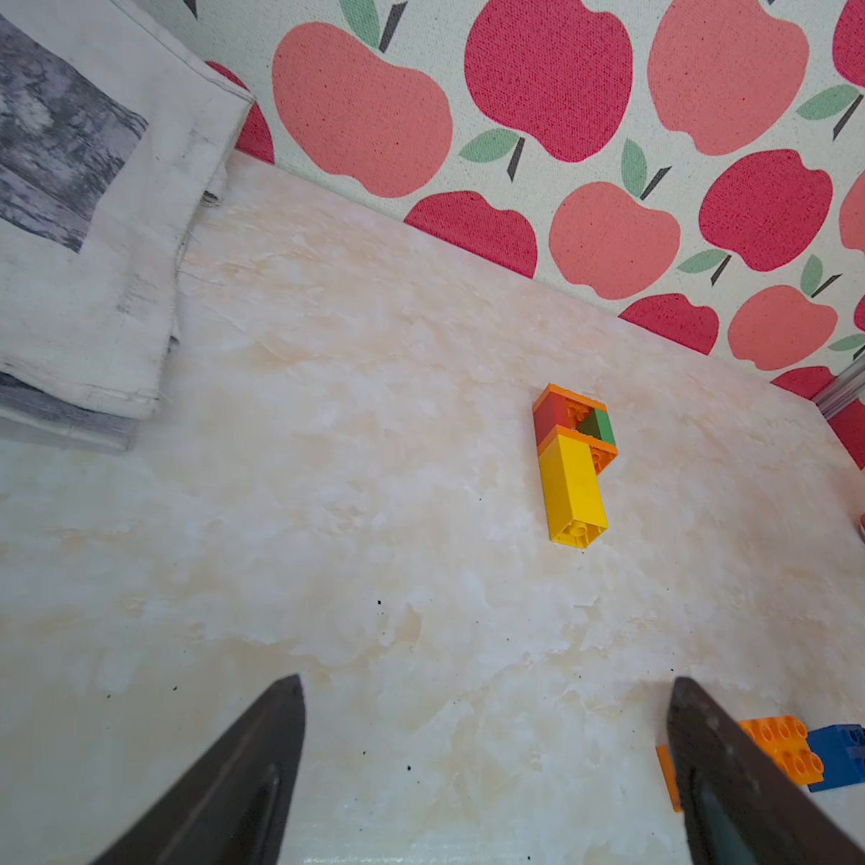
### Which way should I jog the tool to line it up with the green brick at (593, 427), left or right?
right

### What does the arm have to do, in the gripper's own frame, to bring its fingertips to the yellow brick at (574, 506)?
2.6 inches right / 4.9 inches down / 9.1 inches forward

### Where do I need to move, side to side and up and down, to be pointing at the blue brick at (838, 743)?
9.5 inches right / 9.6 inches down

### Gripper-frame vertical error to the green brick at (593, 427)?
4.6 inches down

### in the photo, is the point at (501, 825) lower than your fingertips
yes

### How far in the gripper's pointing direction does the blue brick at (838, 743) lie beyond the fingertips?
5.5 inches

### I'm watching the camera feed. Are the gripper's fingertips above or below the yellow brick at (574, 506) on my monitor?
below

